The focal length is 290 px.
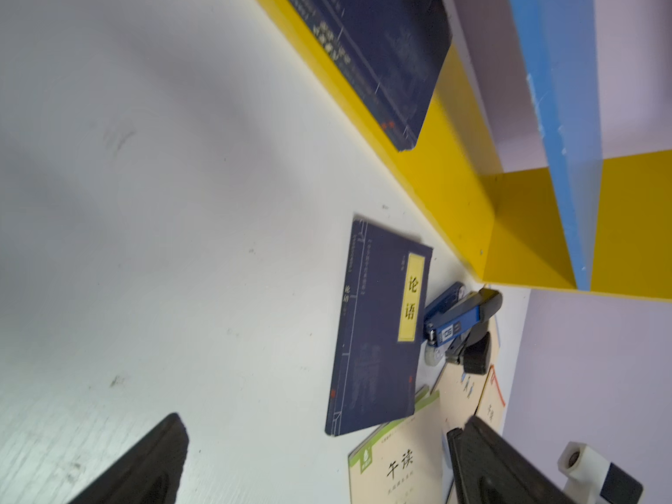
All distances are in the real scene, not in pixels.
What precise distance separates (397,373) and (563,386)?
23.99 inches

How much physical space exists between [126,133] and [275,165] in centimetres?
9.4

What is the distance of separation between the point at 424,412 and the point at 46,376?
0.405m

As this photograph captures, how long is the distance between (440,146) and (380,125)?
5.52 inches

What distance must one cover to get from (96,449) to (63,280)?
84 millimetres

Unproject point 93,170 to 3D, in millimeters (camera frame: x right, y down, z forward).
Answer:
(-120, -38, 141)

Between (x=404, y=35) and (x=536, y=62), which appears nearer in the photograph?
(x=536, y=62)

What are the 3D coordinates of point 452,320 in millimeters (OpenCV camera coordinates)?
(143, 80, 368)

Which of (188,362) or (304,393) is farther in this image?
(304,393)

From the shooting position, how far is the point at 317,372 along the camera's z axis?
0.257m

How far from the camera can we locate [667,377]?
617 millimetres

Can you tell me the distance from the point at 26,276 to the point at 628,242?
0.607 meters

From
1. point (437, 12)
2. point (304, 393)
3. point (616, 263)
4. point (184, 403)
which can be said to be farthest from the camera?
point (616, 263)

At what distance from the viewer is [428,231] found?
0.399 metres

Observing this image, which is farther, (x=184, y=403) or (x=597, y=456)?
(x=597, y=456)

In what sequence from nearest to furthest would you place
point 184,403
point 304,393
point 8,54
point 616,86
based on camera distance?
point 8,54
point 184,403
point 304,393
point 616,86

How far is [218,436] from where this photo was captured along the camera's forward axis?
19.1cm

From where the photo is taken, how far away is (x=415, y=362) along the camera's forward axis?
0.360m

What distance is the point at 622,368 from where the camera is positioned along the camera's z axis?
659mm

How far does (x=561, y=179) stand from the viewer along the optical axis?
0.254 m

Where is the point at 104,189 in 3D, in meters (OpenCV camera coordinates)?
(-0.118, -0.030, 0.144)

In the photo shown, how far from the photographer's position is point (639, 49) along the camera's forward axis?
1.394ft

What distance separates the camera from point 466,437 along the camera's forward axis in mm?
91
